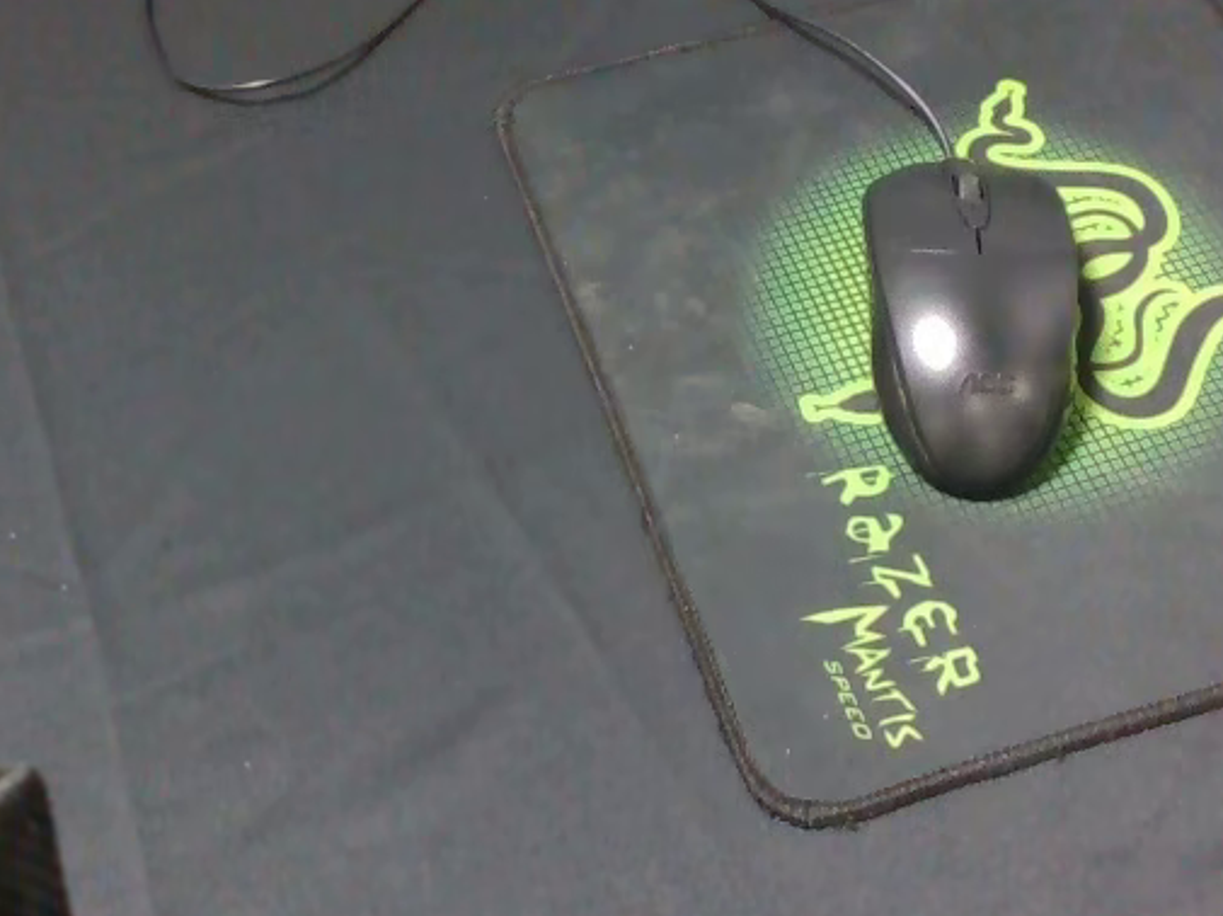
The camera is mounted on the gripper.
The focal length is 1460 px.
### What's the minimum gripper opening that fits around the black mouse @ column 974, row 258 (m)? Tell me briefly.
About 0.053 metres across.

